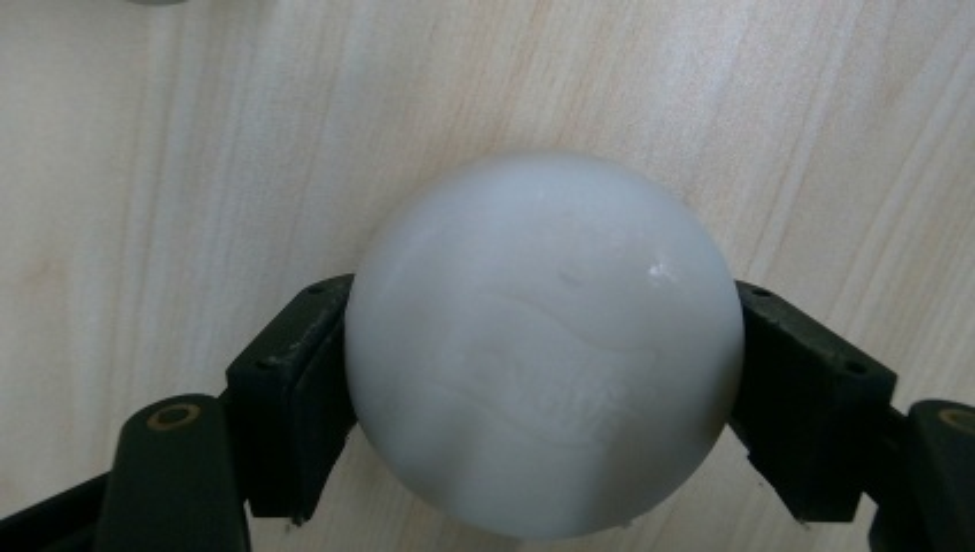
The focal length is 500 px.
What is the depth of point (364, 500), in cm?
12.7
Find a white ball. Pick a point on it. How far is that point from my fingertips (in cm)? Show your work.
Where the fingertips would meet: pixel (530, 309), depth ≈ 11.4 cm
White ball: pixel (546, 336), depth ≈ 7.0 cm
Forward = object depth − fingertip depth = 7.0 − 11.4 = -4.4 cm
Right of the fingertips ≈ -0.1 cm
Down from the fingertips ≈ 0.1 cm
Straight-line distance = √(forward² + right² + down²) = √((-4.4)² + (-0.1)² + 0.1²) = 4.4 cm
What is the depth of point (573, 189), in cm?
7.2
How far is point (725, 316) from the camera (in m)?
0.075
